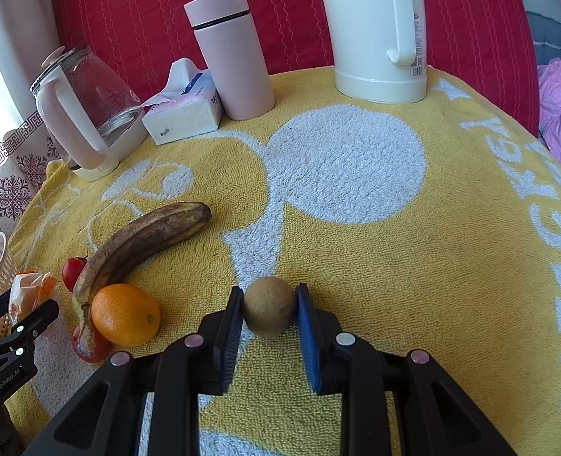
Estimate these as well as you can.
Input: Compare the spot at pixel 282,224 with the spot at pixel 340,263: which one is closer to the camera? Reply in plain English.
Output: The spot at pixel 340,263, I think.
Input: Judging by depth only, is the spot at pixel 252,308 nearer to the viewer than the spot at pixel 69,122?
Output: yep
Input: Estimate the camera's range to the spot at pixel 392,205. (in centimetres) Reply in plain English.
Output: I'd estimate 14.8 cm.
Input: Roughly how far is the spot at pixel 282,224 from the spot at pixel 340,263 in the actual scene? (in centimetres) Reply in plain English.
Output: My estimate is 4.5 cm.
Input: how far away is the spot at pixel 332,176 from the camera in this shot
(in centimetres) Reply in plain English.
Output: 17.3 cm, roughly.
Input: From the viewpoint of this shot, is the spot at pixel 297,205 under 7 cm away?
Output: nope
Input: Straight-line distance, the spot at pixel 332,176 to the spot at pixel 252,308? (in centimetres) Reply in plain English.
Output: About 11.1 cm.
